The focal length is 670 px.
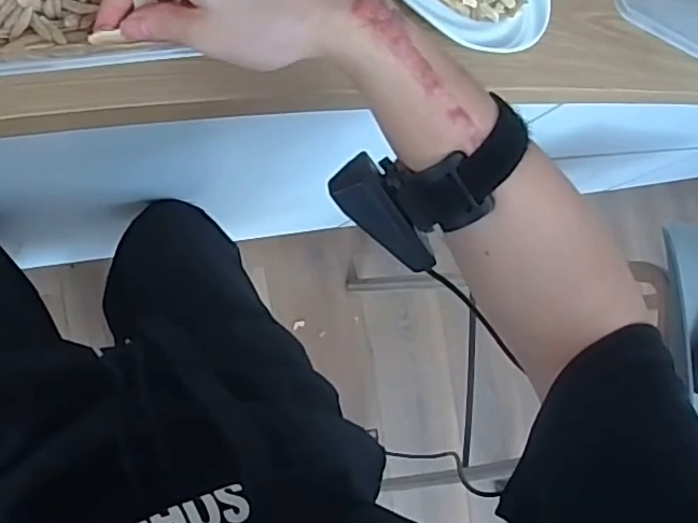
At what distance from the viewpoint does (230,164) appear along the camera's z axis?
81.4cm

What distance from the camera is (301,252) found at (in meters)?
1.366

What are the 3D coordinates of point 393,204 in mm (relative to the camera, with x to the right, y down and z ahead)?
(24, -30, 353)

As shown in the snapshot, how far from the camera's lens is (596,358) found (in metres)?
0.329

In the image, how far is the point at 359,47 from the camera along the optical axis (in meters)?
0.288

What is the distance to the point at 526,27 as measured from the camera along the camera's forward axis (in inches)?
20.74

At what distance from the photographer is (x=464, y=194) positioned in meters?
0.319

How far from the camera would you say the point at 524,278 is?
1.080 feet

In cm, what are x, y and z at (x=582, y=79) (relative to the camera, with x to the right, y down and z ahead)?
(22.3, -15.8, 56.9)

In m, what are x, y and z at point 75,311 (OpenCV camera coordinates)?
(-0.488, 0.094, 1.121)

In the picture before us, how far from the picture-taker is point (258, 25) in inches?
11.56

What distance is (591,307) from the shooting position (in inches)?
12.79
